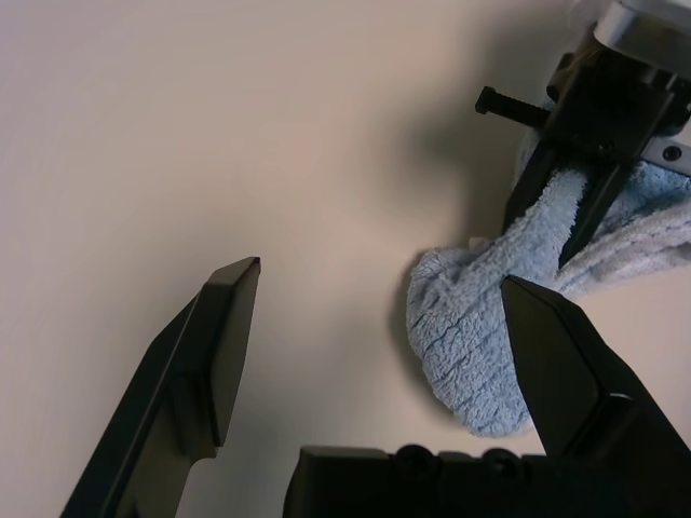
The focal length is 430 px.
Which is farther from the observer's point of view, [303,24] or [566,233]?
[303,24]

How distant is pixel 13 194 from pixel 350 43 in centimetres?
22.1

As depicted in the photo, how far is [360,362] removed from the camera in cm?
22.7

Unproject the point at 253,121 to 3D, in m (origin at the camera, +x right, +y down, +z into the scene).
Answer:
(-0.057, -0.086, 0.261)

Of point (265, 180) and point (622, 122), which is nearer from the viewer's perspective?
point (622, 122)

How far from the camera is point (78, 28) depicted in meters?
0.27

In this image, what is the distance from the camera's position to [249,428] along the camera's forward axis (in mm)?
220

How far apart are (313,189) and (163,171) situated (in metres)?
0.09

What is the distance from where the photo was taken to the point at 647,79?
0.555ft

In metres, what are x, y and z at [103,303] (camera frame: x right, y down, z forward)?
(-0.131, 0.023, 0.229)

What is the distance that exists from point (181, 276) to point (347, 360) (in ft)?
0.33

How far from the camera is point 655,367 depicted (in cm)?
22.9

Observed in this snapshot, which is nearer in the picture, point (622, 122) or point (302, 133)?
point (622, 122)

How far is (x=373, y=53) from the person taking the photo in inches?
10.89

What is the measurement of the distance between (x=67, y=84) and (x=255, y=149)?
0.410 ft

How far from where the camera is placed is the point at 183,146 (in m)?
0.26

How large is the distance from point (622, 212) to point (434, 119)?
0.12 metres

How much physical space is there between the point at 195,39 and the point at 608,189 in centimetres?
25.5

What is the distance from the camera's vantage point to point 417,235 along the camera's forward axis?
0.25 m

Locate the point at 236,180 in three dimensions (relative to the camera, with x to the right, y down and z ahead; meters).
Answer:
(-0.064, -0.048, 0.251)

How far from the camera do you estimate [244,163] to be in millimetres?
254
